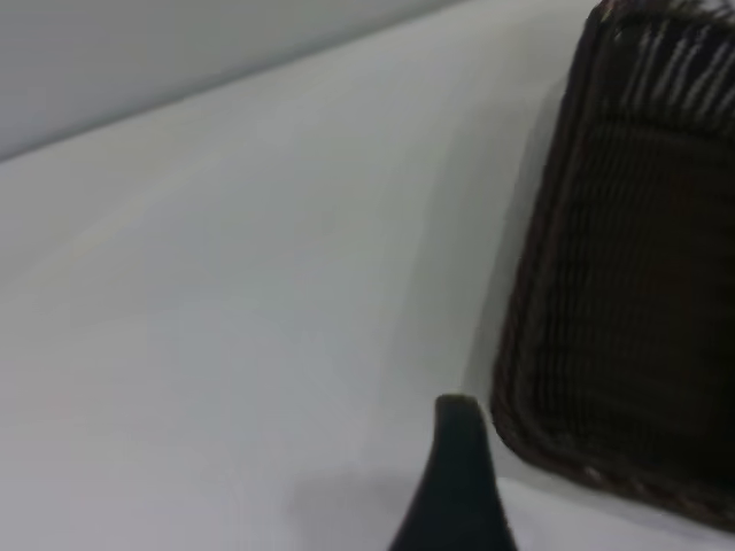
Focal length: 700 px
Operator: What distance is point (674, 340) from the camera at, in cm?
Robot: 44.4 cm.
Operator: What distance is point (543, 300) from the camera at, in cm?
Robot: 38.4 cm.
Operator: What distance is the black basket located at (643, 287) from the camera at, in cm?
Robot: 45.5 cm.
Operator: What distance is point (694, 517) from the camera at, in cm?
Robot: 34.4 cm.
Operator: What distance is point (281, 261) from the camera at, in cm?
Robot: 50.6 cm.
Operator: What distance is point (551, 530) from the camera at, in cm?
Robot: 43.9 cm.
